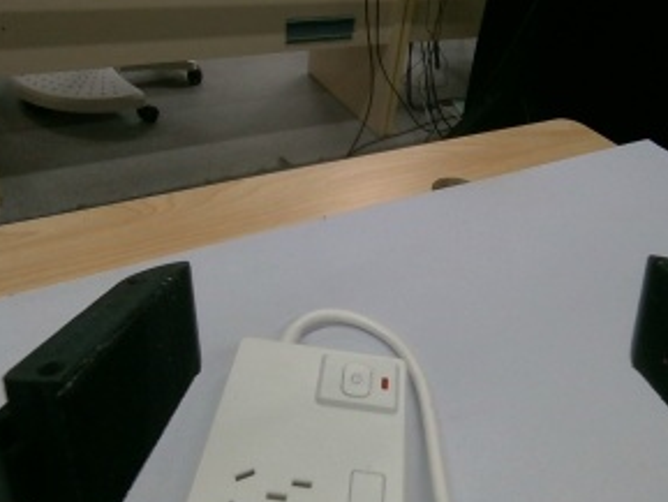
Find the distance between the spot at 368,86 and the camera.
Around 172.2 centimeters.
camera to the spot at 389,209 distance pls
Estimated at 39.0 centimeters.
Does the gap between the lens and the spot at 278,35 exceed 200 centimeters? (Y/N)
N
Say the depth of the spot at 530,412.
Its depth is about 26.3 centimeters.
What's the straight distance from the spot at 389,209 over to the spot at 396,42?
128.1 centimeters or so.
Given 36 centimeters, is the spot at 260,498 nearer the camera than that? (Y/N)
Y
